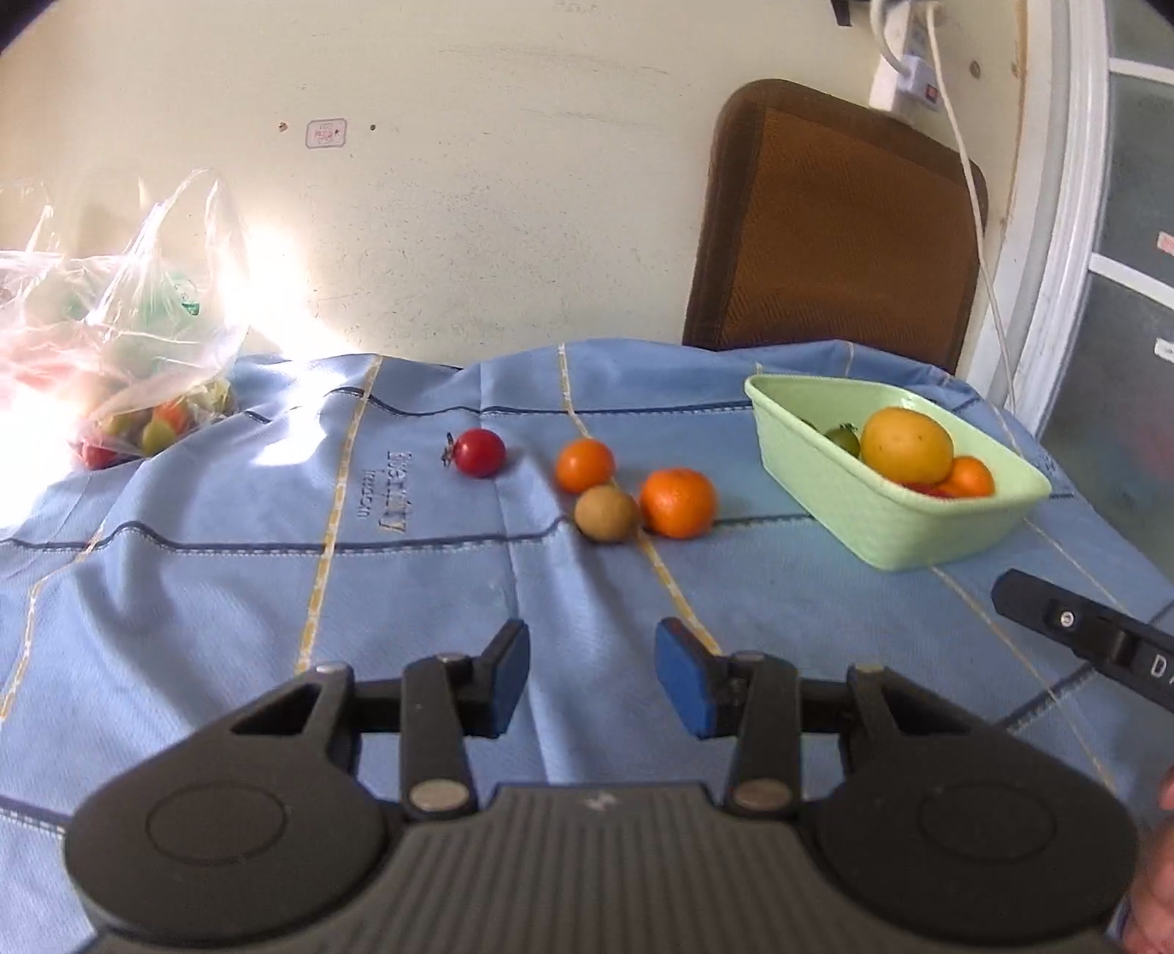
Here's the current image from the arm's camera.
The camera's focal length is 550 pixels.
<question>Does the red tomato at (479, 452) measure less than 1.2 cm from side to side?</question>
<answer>Nope</answer>
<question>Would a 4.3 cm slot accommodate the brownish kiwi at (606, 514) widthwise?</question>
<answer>Yep</answer>
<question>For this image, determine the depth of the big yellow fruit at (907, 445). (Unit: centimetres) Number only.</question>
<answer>28.7</answer>
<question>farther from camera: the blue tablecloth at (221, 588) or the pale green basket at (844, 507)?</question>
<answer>pale green basket</answer>
